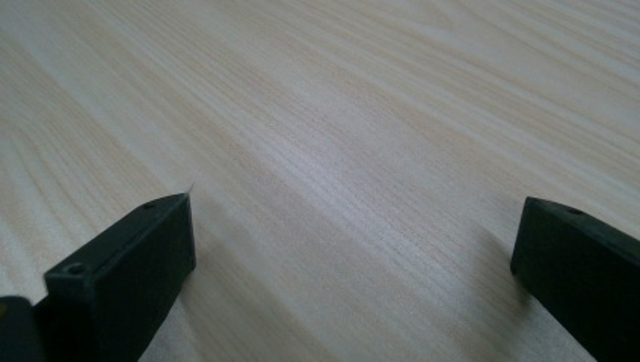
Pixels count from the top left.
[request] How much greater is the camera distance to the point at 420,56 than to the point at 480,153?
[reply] 2.1 cm
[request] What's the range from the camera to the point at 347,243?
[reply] 10.0 cm
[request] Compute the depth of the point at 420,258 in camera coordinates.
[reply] 9.8 cm
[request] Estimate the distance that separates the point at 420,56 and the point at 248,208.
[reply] 9.4 cm
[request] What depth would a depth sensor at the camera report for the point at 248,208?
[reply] 10.5 cm
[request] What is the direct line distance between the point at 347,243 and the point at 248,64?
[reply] 8.4 cm
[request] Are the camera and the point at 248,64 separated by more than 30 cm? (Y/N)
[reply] N
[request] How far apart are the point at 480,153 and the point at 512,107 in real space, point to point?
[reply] 2.6 cm
